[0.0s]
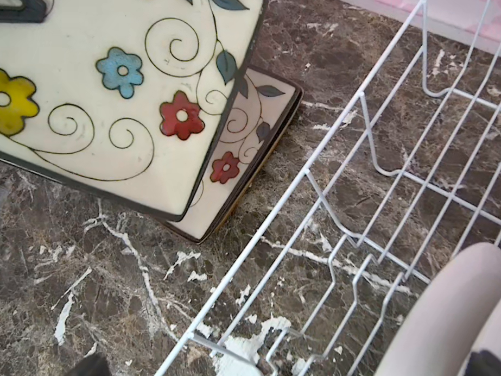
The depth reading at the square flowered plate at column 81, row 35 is 29.5 cm.
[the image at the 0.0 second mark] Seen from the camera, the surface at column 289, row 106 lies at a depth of 42.0 cm.
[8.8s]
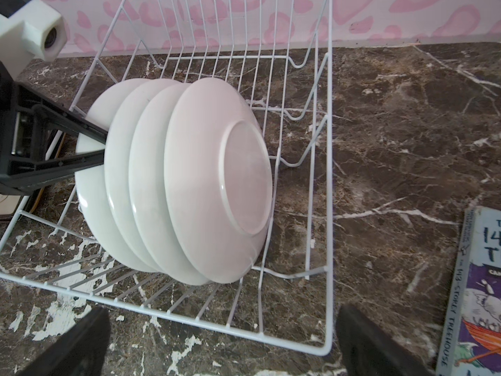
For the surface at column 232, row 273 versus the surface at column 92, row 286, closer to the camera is the surface at column 232, row 273.
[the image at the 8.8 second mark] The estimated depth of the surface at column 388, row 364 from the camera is 6.9 cm.
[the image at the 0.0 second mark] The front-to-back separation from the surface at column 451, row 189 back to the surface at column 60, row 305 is 7.5 cm.
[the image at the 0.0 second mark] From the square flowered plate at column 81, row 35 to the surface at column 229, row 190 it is 19.1 cm.
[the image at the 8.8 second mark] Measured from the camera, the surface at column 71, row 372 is 6.8 cm away.
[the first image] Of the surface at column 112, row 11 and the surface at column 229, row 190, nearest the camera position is the surface at column 112, row 11.
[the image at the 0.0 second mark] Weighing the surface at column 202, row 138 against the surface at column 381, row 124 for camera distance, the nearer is the surface at column 202, row 138.
